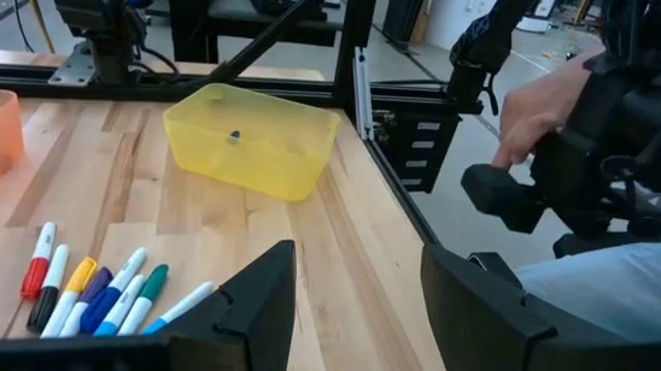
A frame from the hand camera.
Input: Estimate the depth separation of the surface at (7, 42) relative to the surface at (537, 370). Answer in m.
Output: around 2.714 m
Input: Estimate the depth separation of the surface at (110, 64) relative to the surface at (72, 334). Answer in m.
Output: around 0.293 m
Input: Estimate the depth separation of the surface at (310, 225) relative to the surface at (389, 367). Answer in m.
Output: around 0.123 m
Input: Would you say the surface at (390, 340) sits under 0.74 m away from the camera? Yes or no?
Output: yes
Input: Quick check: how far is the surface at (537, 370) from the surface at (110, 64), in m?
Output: around 0.651 m
